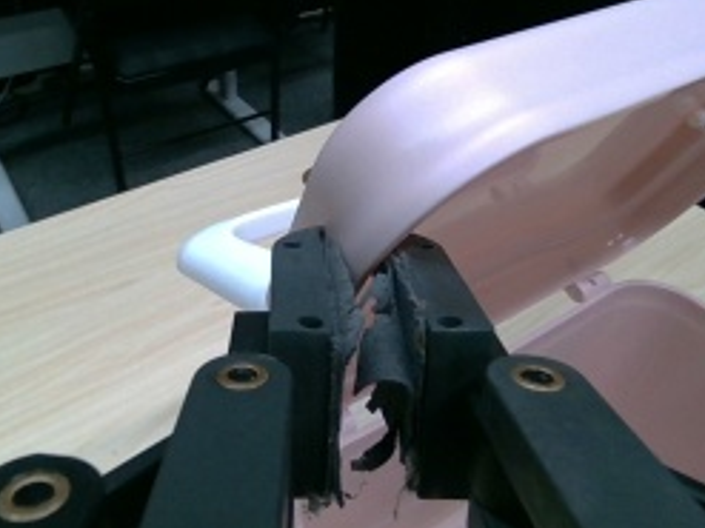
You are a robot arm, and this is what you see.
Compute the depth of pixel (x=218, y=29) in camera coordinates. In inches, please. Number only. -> 54.1
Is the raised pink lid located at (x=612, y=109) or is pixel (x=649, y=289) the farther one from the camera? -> pixel (x=649, y=289)
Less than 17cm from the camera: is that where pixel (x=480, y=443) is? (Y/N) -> Y
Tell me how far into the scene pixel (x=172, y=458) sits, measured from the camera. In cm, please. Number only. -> 5.7
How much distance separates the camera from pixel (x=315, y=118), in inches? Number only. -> 78.2
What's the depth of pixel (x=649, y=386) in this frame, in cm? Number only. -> 32.1
